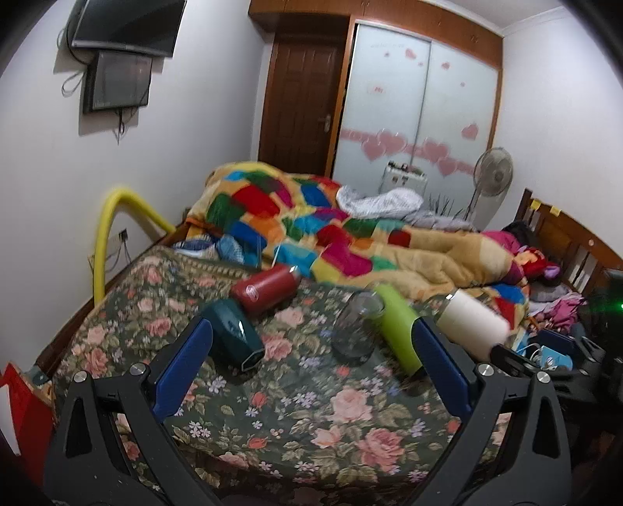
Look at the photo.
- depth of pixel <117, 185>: 36.3 in
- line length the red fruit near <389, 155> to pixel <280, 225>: No red fruit in this image
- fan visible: Yep
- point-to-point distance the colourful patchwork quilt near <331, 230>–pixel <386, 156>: 62.3 in
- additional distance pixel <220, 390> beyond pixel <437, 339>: 6.8 in
